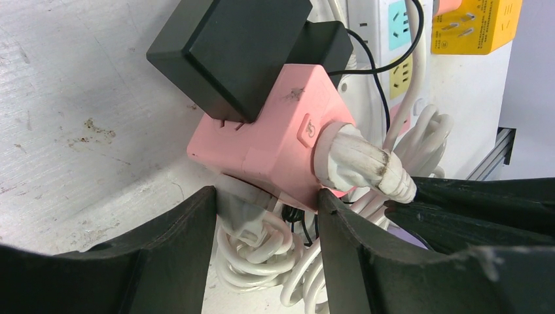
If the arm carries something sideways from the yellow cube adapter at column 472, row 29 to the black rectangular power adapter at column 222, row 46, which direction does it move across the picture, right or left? left
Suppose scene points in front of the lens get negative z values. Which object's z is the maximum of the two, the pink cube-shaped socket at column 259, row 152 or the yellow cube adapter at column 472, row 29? the pink cube-shaped socket
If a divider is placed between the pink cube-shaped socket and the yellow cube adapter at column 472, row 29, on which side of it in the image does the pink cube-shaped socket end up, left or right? left
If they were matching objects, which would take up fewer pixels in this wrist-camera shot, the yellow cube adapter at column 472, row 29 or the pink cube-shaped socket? the yellow cube adapter
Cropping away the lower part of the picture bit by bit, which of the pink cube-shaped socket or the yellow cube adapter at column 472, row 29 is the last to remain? the yellow cube adapter
